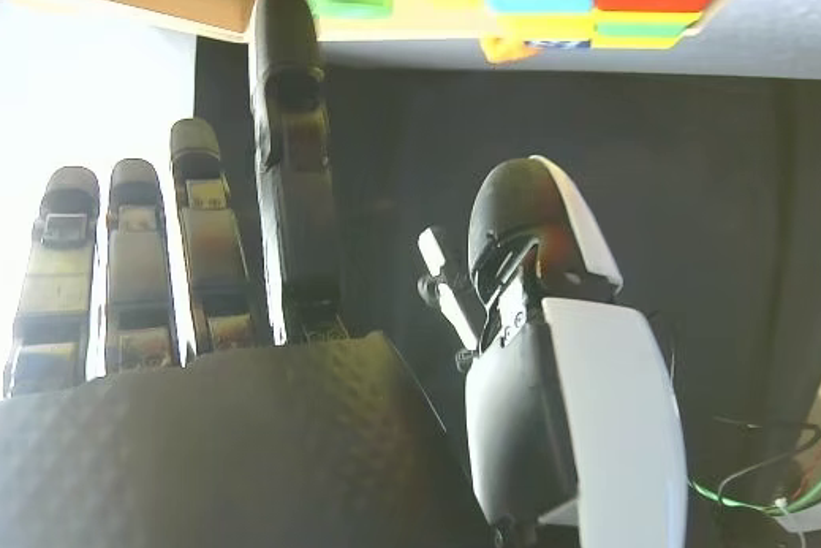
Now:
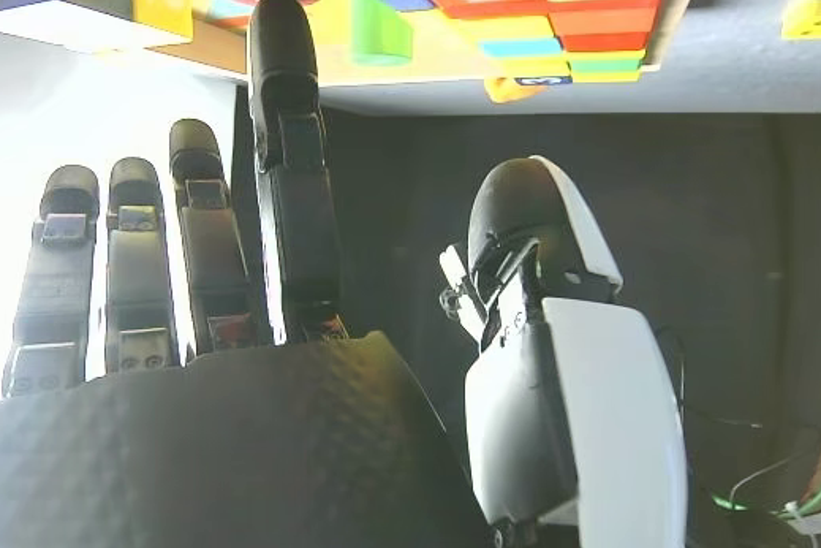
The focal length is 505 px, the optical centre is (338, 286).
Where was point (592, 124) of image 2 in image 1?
[590, 84]
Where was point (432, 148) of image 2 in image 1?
[418, 105]
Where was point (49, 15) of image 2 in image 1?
out of view
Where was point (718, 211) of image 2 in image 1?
[716, 182]
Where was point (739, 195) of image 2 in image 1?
[739, 166]
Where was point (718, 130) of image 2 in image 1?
[723, 95]
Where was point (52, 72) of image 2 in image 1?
out of view
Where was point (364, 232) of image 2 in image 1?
[344, 195]
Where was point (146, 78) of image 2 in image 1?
[90, 23]
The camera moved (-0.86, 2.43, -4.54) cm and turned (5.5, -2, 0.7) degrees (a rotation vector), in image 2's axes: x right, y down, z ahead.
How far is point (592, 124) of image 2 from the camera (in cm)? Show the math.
In image 1: (590, 84)
Lens distortion: small
Without the rotation = (590, 84) rotated by (-5.5, 2, -0.7) degrees = (601, 132)
Shift in x = 601 - 592 = 9 px, too small to triangulate
Estimated depth ~ 76.4 cm
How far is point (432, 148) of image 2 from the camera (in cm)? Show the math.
In image 1: (418, 105)
Lens distortion: small
Without the rotation = (418, 105) rotated by (-5.5, 2, -0.7) degrees = (432, 156)
Shift in y = 156 - 148 = 8 px, too small to triangulate
Estimated depth ~ 81.7 cm
